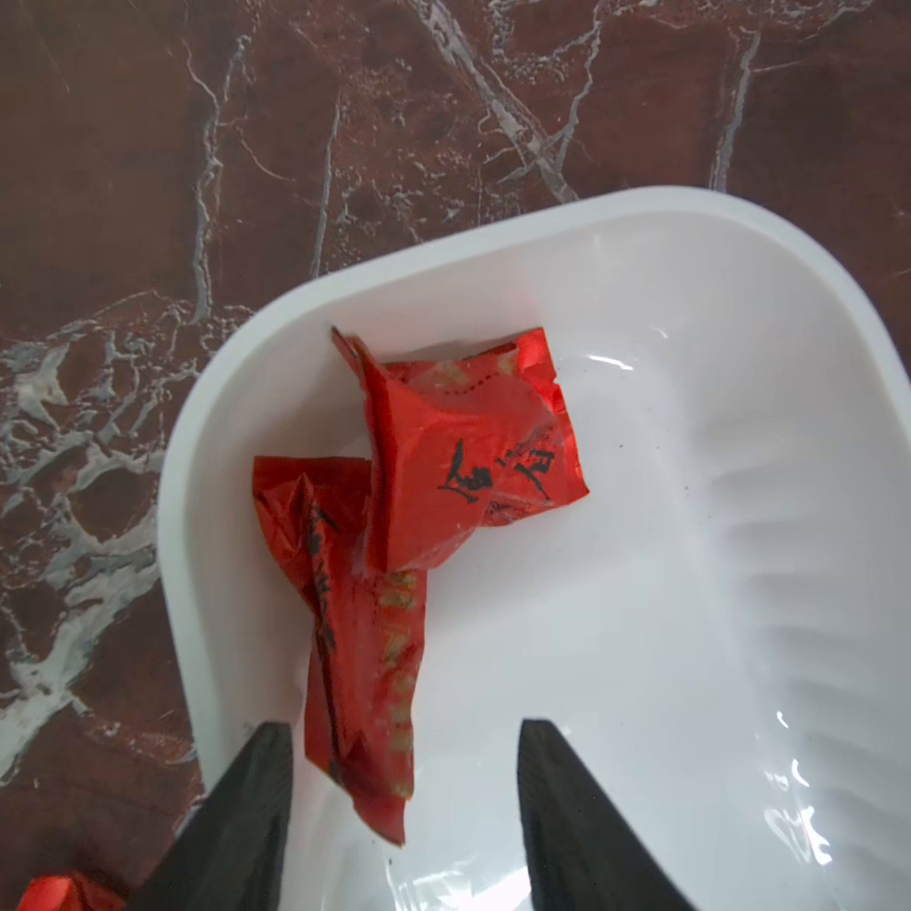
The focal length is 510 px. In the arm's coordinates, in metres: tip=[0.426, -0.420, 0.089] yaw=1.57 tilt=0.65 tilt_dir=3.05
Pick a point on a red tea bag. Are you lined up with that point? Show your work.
Red tea bag: at (310, 495)
Going straight down, the gripper lands at: (394, 695)
Offset right in the picture ≈ -0.021 m
Offset up in the picture ≈ 0.046 m
Picture right, in the arm's axes = (cos(yaw), sin(yaw)) = (cos(1.57), sin(1.57)) = (0.001, 1.000)
Picture up, in the arm's axes = (-sin(yaw), cos(yaw)) = (-1.000, 0.001)
Move = offset right × picture right + offset up × picture up = -0.021 × (0.001, 1.000) + 0.046 × (-1.000, 0.001) = (-0.046, -0.021) m
Goal = tip + move = (0.426, -0.420) + (-0.046, -0.021) = (0.380, -0.441) m
Length of the move = √((-0.046)² + (-0.021)²) = 0.051 m
Lined up (within 0.02 m)? 0.051 ≥ 0.02, so no
